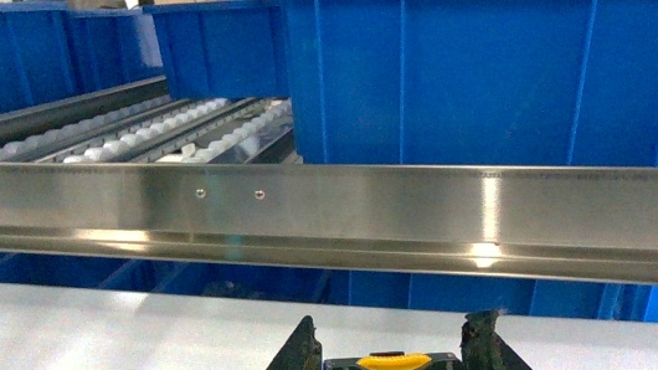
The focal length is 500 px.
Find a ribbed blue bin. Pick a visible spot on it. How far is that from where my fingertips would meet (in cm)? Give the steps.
Where the fingertips would meet: pixel (388, 330), depth ≈ 10.1 cm
Ribbed blue bin: pixel (222, 47), depth ≈ 88.7 cm
Ahead = object depth − fingertip depth = 88.7 − 10.1 = 78.6 cm
Right of the fingertips ≈ -22.4 cm
Down from the fingertips ≈ -32.6 cm
Total distance = √(ahead² + right² + down²) = √(78.6² + (-22.4)² + (-32.6)²) = 88.0 cm
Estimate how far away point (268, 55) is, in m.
0.88
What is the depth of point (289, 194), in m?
0.42
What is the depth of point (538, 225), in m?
0.40
